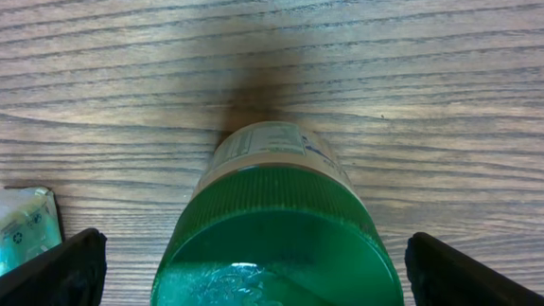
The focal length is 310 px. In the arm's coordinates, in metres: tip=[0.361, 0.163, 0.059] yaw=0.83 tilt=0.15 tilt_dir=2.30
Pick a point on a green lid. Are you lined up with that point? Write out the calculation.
Green lid: at (276, 244)
Spot straight below the gripper: (263, 247)
Offset right in the image ≈ 0.003 m
Offset up in the image ≈ 0.014 m
Image right, in the arm's axes = (cos(yaw), sin(yaw)) = (cos(0.83), sin(0.83)) = (0.675, 0.738)
Image up, in the arm's axes = (-sin(yaw), cos(yaw)) = (-0.738, 0.675)
Move = offset right × image right + offset up × image up = 0.003 × (0.675, 0.738) + 0.014 × (-0.738, 0.675) = (-0.008, 0.012) m
Goal = tip + move = (0.361, 0.163) + (-0.008, 0.012) = (0.353, 0.175) m
Length of the move = √((-0.008)² + 0.012²) = 0.014 m
Lined up (within 0.02 m)? 0.014 < 0.02, so yes
